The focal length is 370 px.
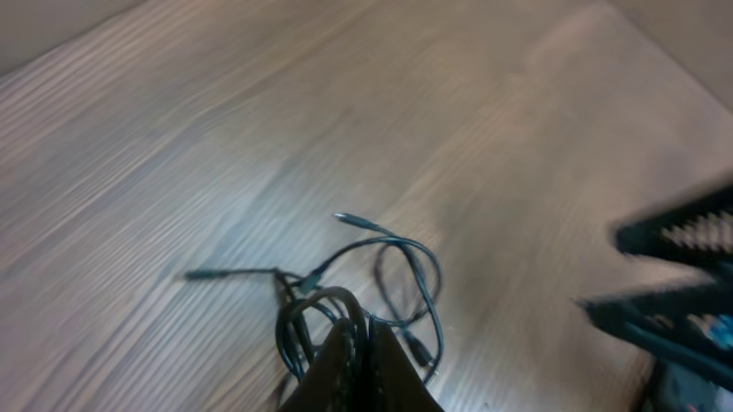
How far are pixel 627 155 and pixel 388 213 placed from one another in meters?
0.385

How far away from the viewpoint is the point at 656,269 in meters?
0.497

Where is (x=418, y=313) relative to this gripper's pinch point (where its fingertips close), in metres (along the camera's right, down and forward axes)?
(0.056, 0.082, 0.309)

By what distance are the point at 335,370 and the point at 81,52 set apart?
49.0 centimetres

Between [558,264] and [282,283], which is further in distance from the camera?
[558,264]

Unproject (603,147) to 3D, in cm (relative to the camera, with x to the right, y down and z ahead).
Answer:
(34.2, -8.7, 53.7)

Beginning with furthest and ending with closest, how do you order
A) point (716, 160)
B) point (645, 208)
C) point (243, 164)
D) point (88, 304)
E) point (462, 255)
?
point (716, 160), point (645, 208), point (462, 255), point (243, 164), point (88, 304)

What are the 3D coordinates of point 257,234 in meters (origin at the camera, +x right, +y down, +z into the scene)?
(-0.115, 0.029, 0.387)

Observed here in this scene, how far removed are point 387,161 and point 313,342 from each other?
219mm

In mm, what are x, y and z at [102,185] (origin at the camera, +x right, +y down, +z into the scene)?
(-262, -20, 365)

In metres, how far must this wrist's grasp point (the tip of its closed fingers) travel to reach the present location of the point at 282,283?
0.300

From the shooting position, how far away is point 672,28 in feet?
1.982

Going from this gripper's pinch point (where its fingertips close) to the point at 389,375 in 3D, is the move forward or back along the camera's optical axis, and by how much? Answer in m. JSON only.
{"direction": "back", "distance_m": 0.030}

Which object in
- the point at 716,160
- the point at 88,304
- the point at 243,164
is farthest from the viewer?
the point at 716,160

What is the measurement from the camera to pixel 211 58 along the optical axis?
431mm

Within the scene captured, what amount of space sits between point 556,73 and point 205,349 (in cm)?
58.7

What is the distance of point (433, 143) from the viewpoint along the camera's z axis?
1.541ft

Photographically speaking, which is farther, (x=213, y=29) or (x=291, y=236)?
(x=213, y=29)

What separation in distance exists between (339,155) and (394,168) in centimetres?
6.8

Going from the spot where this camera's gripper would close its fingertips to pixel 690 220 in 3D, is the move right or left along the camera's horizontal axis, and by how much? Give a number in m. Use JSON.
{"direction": "right", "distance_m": 0.161}

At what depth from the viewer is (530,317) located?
434mm

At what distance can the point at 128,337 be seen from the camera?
335 millimetres

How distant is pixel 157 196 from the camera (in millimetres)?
375

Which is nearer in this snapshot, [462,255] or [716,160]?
[462,255]

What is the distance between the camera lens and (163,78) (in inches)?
16.19

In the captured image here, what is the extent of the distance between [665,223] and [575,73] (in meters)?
0.461

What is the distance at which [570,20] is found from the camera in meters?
0.599
